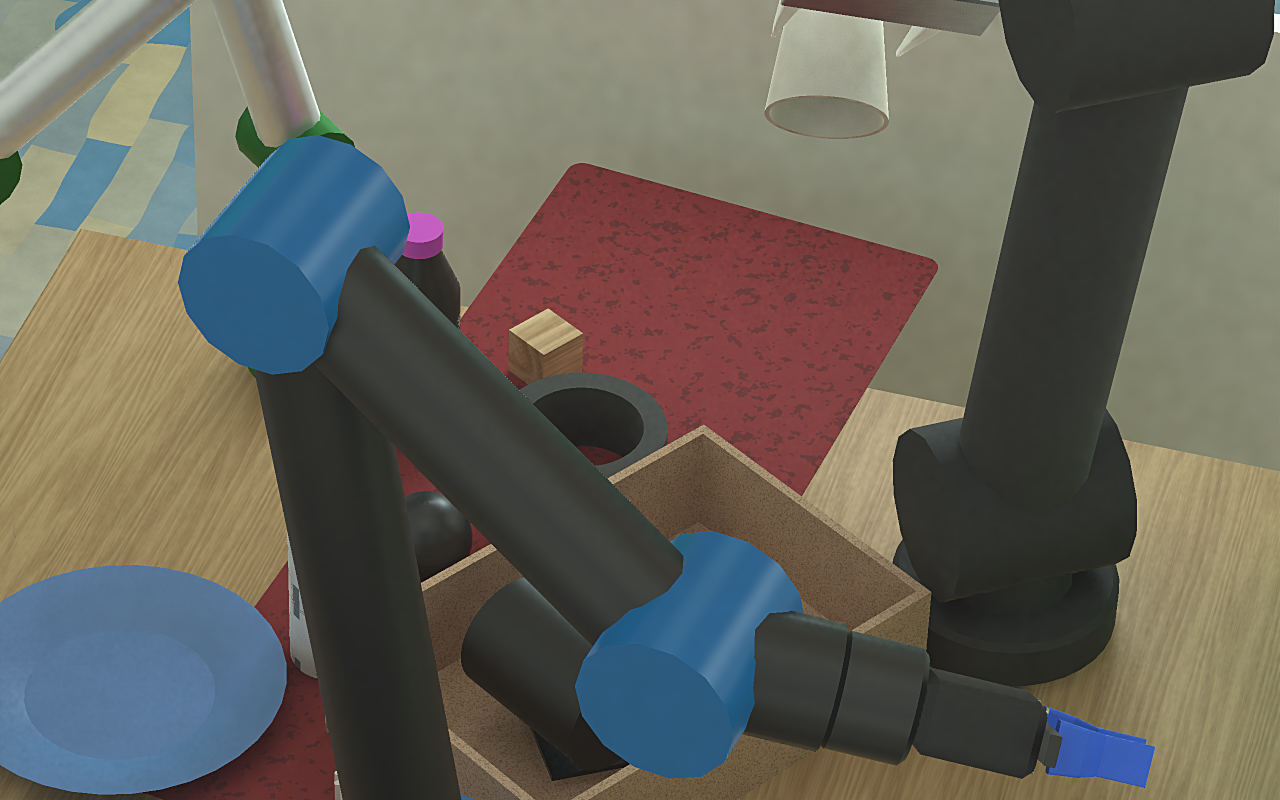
From the camera, how far is the surface at <742, 614>?
7.8 feet
In three-dimensional space, how far apart are the plate @ <132, 679> and the surface at <742, 614>?
2.2 feet
Which is further off, the surface at <296, 414> or the block @ <544, 347>?
the block @ <544, 347>
Estimate, in the real 3D scene, the distance from the surface at <707, 427> to the block @ <544, 347>.
0.5 feet
which of the surface at <430, 586> and the surface at <991, 218> does the camera see from farther away
the surface at <991, 218>
Tell me how far it is between the surface at <296, 414> and the surface at <666, 4>.
3.1 feet
The plate @ <132, 679> — depth?
9.7 feet
